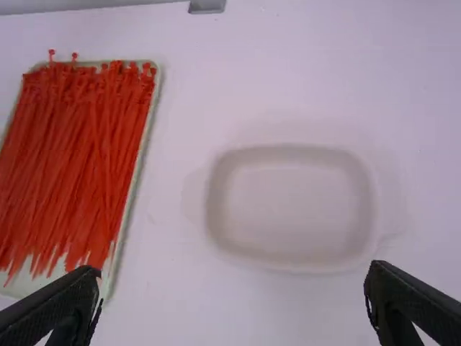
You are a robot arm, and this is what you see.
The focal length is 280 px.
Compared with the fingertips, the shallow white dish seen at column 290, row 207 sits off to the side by 2.8 inches right.
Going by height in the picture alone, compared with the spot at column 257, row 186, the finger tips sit lower.
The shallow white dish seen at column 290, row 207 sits 13.5 inches from the camera.
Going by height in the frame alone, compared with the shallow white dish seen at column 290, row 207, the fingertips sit lower.
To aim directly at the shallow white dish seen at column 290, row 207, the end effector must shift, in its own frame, down.
